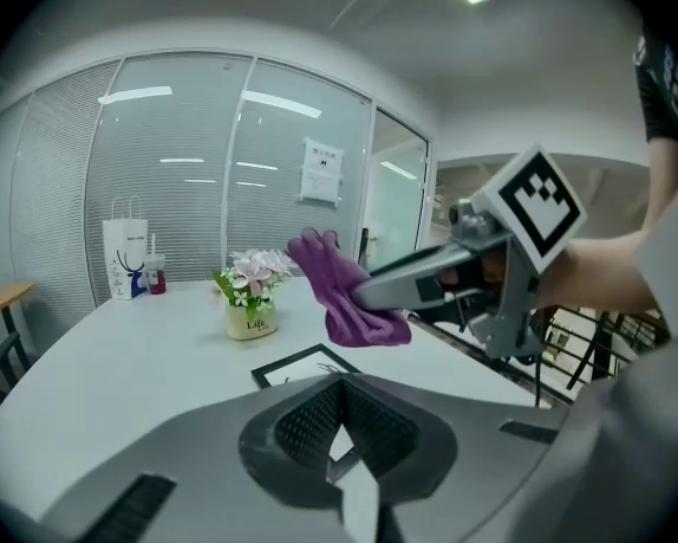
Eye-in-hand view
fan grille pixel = not in frame
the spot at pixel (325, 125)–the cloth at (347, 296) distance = 162 centimetres
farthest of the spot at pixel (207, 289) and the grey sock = can't see any grey sock
